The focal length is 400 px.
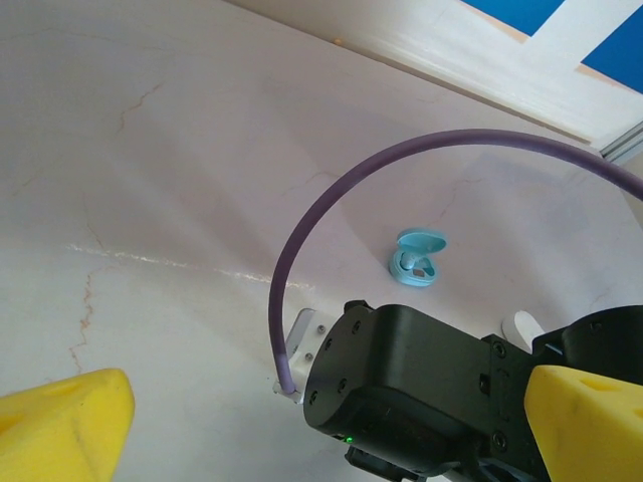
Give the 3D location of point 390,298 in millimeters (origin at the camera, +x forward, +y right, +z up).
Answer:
(432, 75, -64)

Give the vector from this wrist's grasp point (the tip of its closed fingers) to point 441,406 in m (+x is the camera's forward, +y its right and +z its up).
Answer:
(0.050, 0.042, -0.026)

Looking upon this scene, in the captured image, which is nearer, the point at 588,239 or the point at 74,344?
the point at 74,344

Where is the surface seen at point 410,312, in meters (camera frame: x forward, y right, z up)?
(0.158, 0.035, -0.029)

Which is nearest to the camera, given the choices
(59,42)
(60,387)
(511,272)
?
(60,387)

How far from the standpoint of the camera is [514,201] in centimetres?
63.4

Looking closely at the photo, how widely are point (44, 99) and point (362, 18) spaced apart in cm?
50.3

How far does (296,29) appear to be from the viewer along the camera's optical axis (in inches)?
24.84

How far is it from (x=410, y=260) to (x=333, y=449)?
208 millimetres

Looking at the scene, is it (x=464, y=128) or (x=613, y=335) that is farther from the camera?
(x=464, y=128)

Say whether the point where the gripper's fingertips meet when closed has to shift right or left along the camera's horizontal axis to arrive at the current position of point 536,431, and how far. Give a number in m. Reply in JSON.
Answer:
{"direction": "right", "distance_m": 0.048}

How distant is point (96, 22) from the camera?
18.26 inches

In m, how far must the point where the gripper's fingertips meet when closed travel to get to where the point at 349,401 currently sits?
0.065

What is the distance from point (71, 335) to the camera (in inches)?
11.56

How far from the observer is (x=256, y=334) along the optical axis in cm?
35.2

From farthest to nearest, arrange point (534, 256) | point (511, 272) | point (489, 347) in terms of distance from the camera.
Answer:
point (534, 256) → point (511, 272) → point (489, 347)

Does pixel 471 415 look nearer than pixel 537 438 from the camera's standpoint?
No

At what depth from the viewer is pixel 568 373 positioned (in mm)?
84

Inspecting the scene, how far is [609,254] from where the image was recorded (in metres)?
0.671

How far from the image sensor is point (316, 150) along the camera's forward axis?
19.86 inches

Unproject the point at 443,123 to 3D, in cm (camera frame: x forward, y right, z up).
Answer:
(66.6, 20.6, 19.8)

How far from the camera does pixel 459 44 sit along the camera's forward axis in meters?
0.709

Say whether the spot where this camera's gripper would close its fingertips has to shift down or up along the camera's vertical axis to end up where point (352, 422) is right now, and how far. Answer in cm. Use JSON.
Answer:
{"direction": "down", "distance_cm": 3.7}

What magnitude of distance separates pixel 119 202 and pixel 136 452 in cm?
21.1

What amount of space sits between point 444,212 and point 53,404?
1.728 feet

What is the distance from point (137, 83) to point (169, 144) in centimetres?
9.1

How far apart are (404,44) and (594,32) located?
0.334 meters
